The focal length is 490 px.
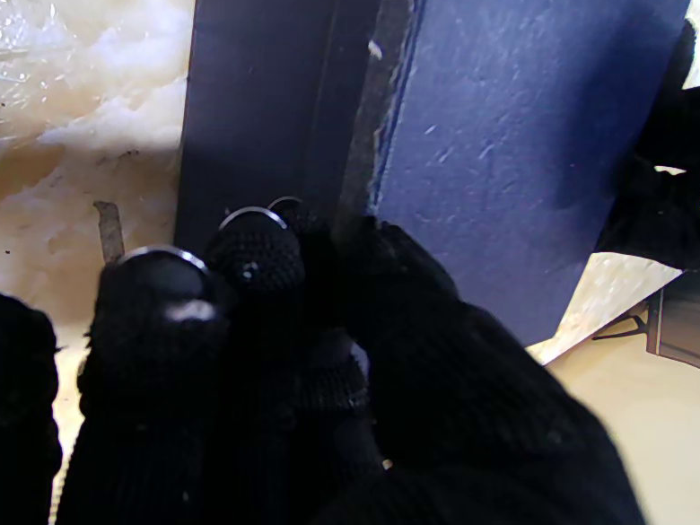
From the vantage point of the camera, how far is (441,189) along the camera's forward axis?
5.33 inches

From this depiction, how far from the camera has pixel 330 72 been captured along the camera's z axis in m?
0.121

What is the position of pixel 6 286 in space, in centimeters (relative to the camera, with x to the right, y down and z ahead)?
(-12.2, 0.9, 15.3)

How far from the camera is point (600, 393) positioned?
556 millimetres

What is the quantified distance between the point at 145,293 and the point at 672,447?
0.548m

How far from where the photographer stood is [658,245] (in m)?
0.196

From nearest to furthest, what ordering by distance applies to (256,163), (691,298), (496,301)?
(256,163), (496,301), (691,298)

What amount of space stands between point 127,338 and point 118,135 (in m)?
0.120

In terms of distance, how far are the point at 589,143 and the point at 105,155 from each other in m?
0.163

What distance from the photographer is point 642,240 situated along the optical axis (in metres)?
0.199

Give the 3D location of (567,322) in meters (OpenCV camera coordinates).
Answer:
(0.211, 0.060, 0.554)

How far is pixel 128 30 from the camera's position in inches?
5.88

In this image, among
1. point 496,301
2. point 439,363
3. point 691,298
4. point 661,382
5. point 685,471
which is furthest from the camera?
point 691,298

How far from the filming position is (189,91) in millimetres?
170

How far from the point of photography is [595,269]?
0.543m

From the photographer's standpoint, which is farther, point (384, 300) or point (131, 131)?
point (131, 131)

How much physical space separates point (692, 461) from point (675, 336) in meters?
0.198

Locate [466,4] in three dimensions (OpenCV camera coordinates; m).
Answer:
(0.025, -0.057, 0.115)

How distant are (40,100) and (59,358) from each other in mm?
102

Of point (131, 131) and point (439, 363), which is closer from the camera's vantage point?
point (439, 363)

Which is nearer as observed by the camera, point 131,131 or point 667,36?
point 131,131

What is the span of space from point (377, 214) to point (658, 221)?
0.122m

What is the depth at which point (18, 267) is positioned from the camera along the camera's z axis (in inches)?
6.06
